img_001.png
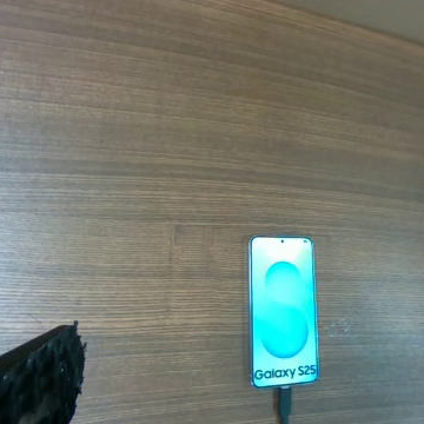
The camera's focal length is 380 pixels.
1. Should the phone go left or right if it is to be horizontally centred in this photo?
left
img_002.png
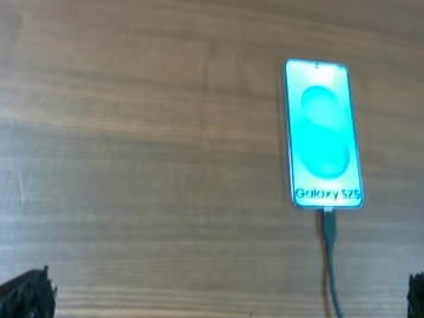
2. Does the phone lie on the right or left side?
right
